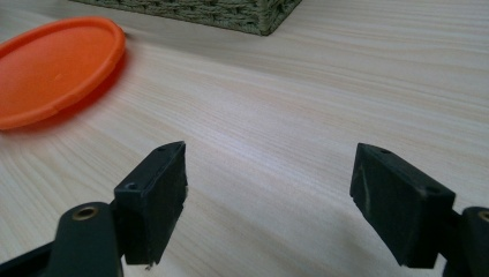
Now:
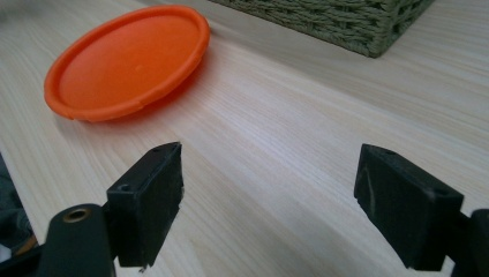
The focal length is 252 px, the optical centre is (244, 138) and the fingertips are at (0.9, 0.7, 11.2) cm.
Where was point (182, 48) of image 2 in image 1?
[99, 54]
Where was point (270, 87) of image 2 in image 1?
[179, 73]
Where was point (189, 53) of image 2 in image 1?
[106, 57]
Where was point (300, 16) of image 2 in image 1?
[201, 10]
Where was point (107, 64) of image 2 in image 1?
[24, 77]
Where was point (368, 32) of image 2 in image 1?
[253, 13]
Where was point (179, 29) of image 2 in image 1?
[97, 38]
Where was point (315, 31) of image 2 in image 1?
[216, 22]
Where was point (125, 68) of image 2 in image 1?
[41, 78]
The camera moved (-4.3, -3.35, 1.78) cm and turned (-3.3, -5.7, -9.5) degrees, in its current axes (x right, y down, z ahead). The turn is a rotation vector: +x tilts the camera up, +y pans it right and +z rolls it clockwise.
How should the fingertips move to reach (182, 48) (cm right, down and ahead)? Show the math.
Same point in image 1: (99, 54)
Lens distortion: small
Corrected for the turn = (99, 54) rotated by (3.3, 5.7, 9.5) degrees = (144, 22)
Shift in x = 144 - 182 = -38 px
Pixels from centre = 144 - 244 = -100 px
Depth = (focal length × move right - pixels from centre × move ahead) / shift = (252 × (-4.3) - (-100) × 1.78) / (-38) = (-1083.6 - (-178)) / (-38) = -905.6 / (-38) = 23.8 cm
Right of the camera = (x - centre x) × depth / focal length = (182 - 244) × 23.8 / 252 = -5.9 cm
Down from the camera = (y - centre y) × depth / focal length = (48 - 138) × 23.8 / 252 = -8.5 cm
From the fingertips = (right, down, depth) - fingertips = (-5.9, -8.5, 23.8) - (0.9, 0.7, 11.2) = (-6.8, -9.2, 12.6) cm
Between the fingers? no
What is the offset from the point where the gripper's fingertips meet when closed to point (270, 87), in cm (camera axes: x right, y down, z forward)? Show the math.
Same point in image 1: (179, 73)
Lens distortion: small
Corrected for the turn = (179, 73) rotated by (3.3, 5.7, 9.5) degrees = (217, 51)
Shift in x = 217 - 270 = -53 px
Pixels from centre = 217 - 244 = -27 px
Depth = (focal length × move right - pixels from centre × move ahead) / shift = (252 × (-4.3) - (-27) × 1.78) / (-53) = (-1083.6 - (-48.06)) / (-53) = -1035.54 / (-53) = 19.5 cm
Right of the camera = (x - centre x) × depth / focal length = (270 - 244) × 19.5 / 252 = 2.0 cm
Down from the camera = (y - centre y) × depth / focal length = (87 - 138) × 19.5 / 252 = -3.9 cm
From the fingertips = (right, down, depth) - fingertips = (2.0, -3.9, 19.5) - (0.9, 0.7, 11.2) = (1.1, -4.6, 8.3) cm
Between the fingers? no
